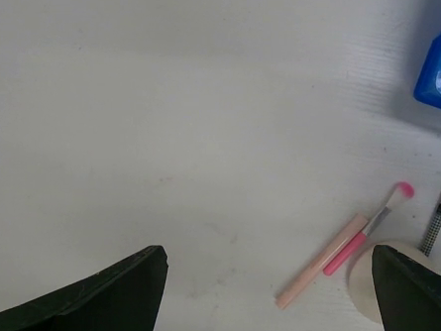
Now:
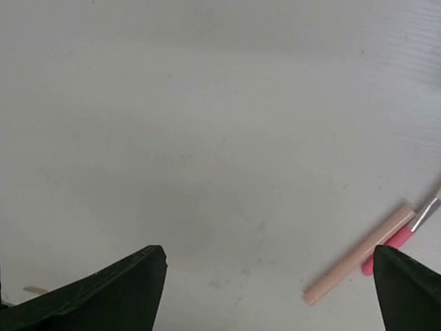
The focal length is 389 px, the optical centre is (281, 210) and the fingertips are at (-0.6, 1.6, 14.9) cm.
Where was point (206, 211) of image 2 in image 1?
[183, 228]
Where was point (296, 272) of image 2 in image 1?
[267, 279]
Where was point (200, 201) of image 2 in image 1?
[177, 220]
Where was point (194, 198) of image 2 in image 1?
[171, 217]
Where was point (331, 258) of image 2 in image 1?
[298, 264]
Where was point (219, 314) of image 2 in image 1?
[197, 324]
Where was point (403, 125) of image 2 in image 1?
[351, 146]
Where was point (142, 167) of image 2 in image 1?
[122, 192]
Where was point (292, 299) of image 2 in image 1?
[265, 305]
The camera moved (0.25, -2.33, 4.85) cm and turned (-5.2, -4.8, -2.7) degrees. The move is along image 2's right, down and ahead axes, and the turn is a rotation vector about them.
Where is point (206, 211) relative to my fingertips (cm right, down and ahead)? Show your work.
In image 1: (183, 228)
Lens distortion: small
Corrected for the turn = (183, 228) rotated by (5.2, 4.8, 2.7) degrees = (217, 189)
Parallax in y = 189 - 211 = -22 px
Pixels from centre = 189 - 210 = -21 px
Depth = (focal length · move down - pixels from centre · move ahead) / parallax = (389 · (-2.33) - (-21) · 4.85) / (-22) = (-906.37 - (-101.85)) / (-22) = -804.52 / (-22) = 36.6 cm
Right of the camera = (x - centre x) · depth / focal length = (206 - 281) · 36.6 / 389 = -7.1 cm
Down from the camera = (y - centre y) · depth / focal length = (211 - 210) · 36.6 / 389 = 0.1 cm
Offset = (right, down, depth) - fingertips = (-7.1, 0.1, 36.6) - (-0.6, 1.6, 14.9) = (-6.5, -1.5, 21.7) cm
Between the fingers? no
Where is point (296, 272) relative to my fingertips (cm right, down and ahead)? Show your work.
In image 1: (267, 279)
Lens distortion: small
Corrected for the turn = (267, 279) rotated by (5.2, 4.8, 2.7) degrees = (297, 243)
Parallax in y = 243 - 272 = -29 px
Pixels from centre = 243 - 210 = 33 px
Depth = (focal length · move down - pixels from centre · move ahead) / parallax = (389 · (-2.33) - 33 · 4.85) / (-29) = (-906.37 - 160.05) / (-29) = -1066.42 / (-29) = 36.8 cm
Right of the camera = (x - centre x) · depth / focal length = (296 - 281) · 36.8 / 389 = 1.4 cm
Down from the camera = (y - centre y) · depth / focal length = (272 - 210) · 36.8 / 389 = 5.9 cm
Offset = (right, down, depth) - fingertips = (1.4, 5.9, 36.8) - (-0.6, 1.6, 14.9) = (2.0, 4.3, 21.9) cm
Between the fingers? no
